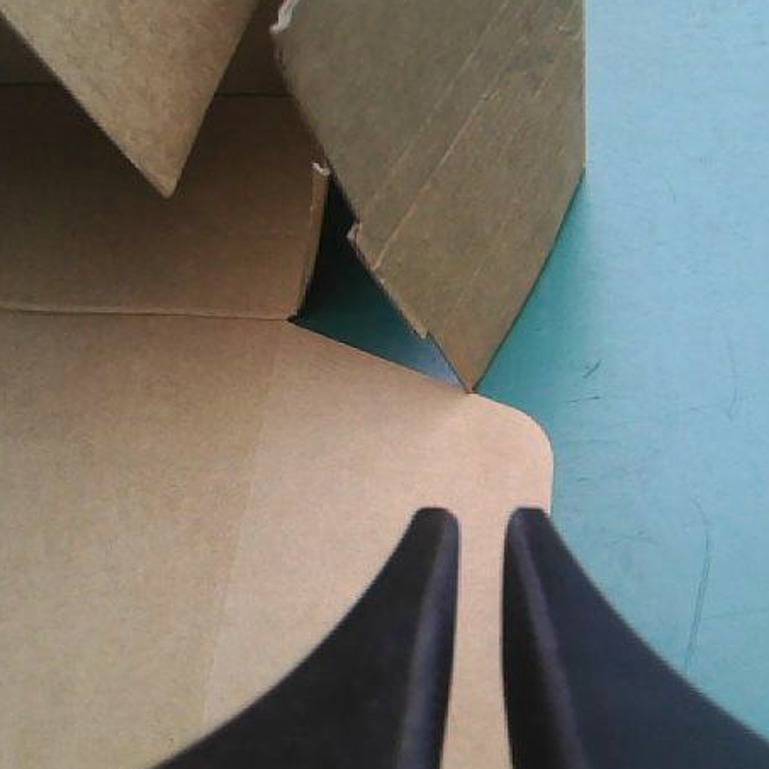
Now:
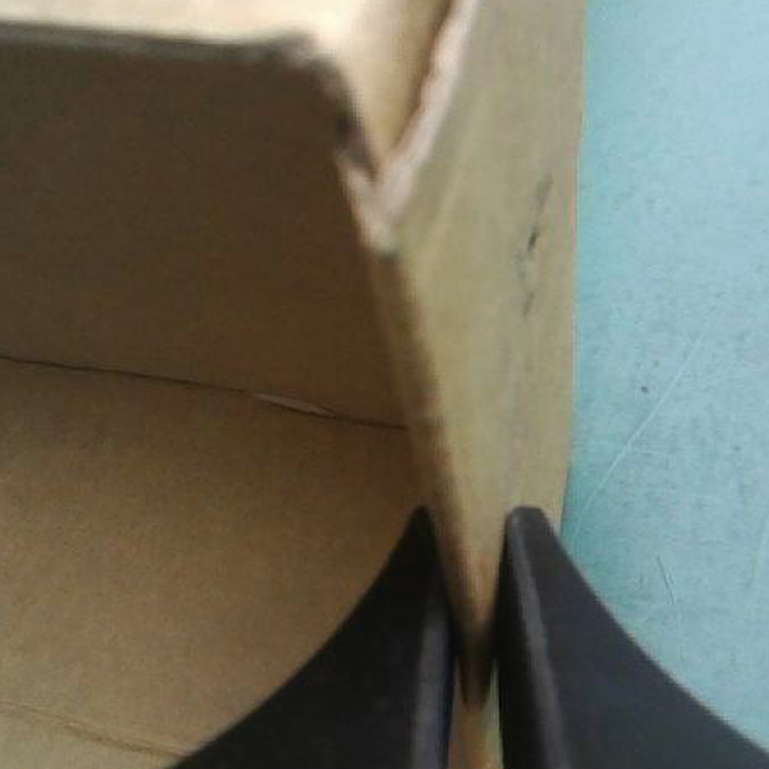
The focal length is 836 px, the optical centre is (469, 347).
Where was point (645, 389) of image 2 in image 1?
out of view
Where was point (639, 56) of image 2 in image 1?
out of view
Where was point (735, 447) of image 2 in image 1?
out of view
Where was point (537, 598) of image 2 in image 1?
on the gripper
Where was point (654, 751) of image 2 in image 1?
on the gripper
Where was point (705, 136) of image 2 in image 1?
out of view
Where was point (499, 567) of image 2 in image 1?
on the gripper
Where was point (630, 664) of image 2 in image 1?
on the gripper
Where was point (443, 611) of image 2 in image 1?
on the gripper
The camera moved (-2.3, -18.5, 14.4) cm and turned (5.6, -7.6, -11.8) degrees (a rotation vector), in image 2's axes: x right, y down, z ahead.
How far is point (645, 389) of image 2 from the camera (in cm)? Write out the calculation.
Match in image 1: out of view, so can't triangulate
Estimated depth ≈ 25.6 cm
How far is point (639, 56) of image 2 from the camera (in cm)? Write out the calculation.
Match in image 1: out of view, so can't triangulate
Estimated depth ≈ 32.3 cm
